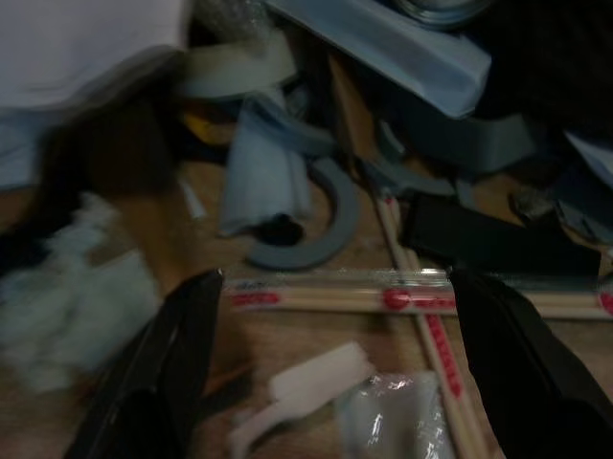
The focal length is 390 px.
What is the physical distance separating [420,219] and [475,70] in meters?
0.063

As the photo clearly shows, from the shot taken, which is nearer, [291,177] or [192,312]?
[192,312]

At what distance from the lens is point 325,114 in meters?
0.182

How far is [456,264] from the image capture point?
0.157 metres

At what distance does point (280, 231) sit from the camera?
0.159 m

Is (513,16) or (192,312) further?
(513,16)

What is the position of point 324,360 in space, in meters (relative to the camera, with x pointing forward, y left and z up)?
(0.137, -0.006, -0.048)

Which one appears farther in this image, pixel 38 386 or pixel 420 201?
pixel 420 201

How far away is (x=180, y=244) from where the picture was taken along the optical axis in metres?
0.151

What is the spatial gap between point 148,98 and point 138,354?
0.144 metres

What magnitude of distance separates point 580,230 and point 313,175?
128 millimetres

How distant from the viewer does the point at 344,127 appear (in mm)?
171

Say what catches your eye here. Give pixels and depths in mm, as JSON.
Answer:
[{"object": "grey crescent", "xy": [345, 212], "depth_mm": 164}, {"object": "white scrap", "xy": [306, 378], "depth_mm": 134}]

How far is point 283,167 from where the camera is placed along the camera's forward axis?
0.534 feet

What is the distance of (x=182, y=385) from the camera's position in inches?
2.85

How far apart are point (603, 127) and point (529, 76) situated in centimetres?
4.2

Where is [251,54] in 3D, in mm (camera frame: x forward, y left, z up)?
(178, 25, 79)

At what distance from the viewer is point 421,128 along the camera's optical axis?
18.1 centimetres
